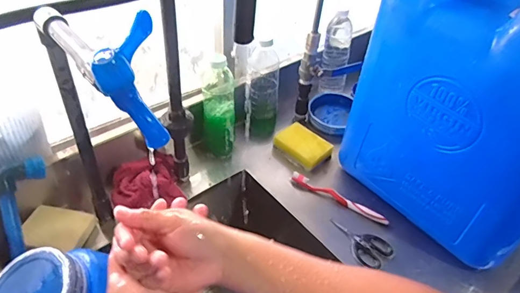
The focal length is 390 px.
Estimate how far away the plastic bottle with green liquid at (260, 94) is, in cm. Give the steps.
Edges: (264, 38), (260, 140)
Actual size across the view ≈ 20.8 cm
Size in the image = √((264 - 260)² + (140 - 38)²) = 102 px
Depth = focal length × actual size / size in the image = 390 × 20.8 / 102 = 79.5 cm
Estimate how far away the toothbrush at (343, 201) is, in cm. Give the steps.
Edges: (291, 176), (389, 222)
Actual size across the view ≈ 19.5 cm
Size in the image = √((389 - 291)² + (222 - 176)²) = 108 px
Depth = focal length × actual size / size in the image = 390 × 19.5 / 108 = 70.4 cm
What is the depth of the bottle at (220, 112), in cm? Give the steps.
Edges: (217, 53), (219, 158)
Actual size across the view ≈ 19.8 cm
Size in the image = √((219 - 217)² + (158 - 53)²) = 105 px
Depth = focal length × actual size / size in the image = 390 × 19.8 / 105 = 73.5 cm
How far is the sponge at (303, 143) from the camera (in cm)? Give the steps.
Edges: (278, 131), (324, 161)
Actual size across the view ≈ 11.0 cm
Size in the image = √((324 - 278)² + (161 - 131)²) = 55 px
Depth = focal length × actual size / size in the image = 390 × 11.0 / 55 = 78.0 cm
